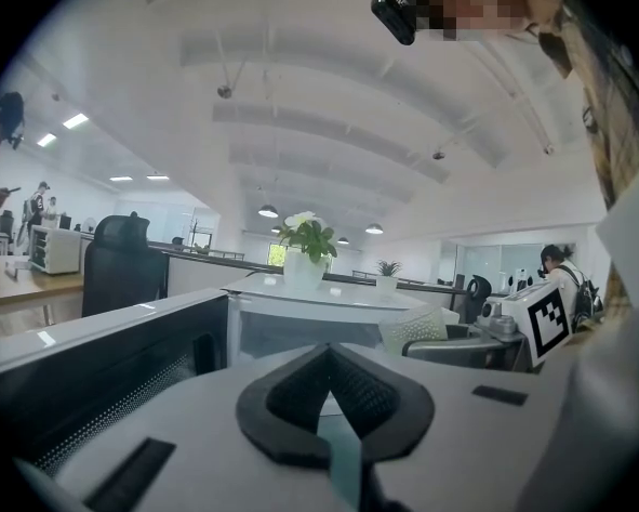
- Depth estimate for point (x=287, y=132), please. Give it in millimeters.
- 2905 millimeters
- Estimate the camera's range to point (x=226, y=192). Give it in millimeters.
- 4431 millimeters
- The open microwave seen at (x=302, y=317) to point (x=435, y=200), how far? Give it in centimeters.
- 489.8 centimeters
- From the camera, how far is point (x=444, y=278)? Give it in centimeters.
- 383.0 centimeters
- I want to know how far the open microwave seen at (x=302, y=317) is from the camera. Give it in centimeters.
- 23.9 centimeters
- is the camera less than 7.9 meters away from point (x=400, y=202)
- Yes
